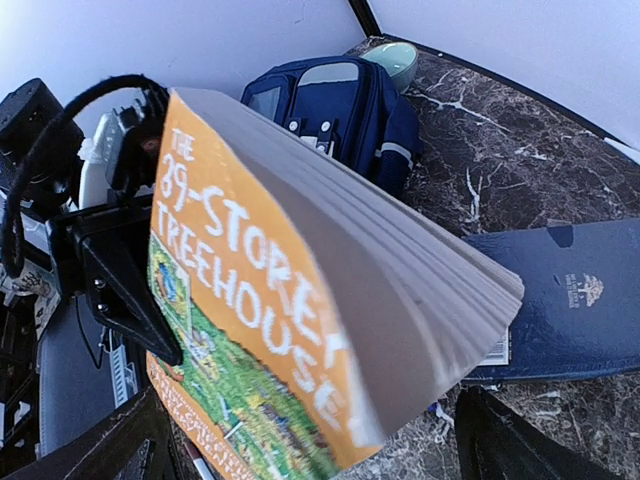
From the camera's view, to reach the bag near (341, 104), which way must the navy hardcover book travel horizontally?
left
Vertically in the frame, which direction is the bag near (341, 104) from the navy hardcover book: down or up?
up
Does a 9 centimetres forward stroke of the gripper leave the fingertips short of the navy hardcover book?
yes
Judging by depth from the camera, is the navy hardcover book closer or farther than the bag near (341, 104)?
closer
